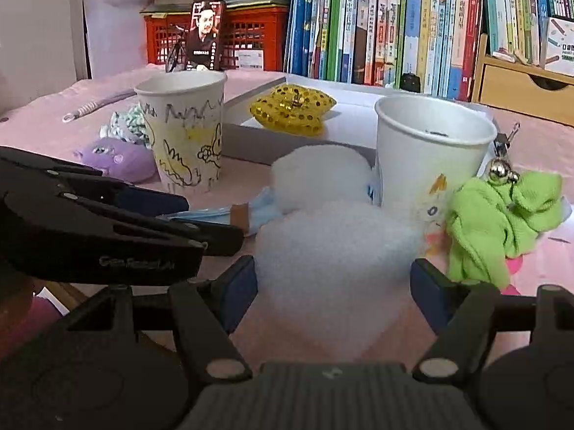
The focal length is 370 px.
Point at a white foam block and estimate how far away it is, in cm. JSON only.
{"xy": [333, 266], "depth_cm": 12.5}
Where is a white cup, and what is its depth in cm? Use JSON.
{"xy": [180, 103], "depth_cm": 23.7}
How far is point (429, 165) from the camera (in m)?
0.187
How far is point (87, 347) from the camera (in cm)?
5.3
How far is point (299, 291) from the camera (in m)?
0.126
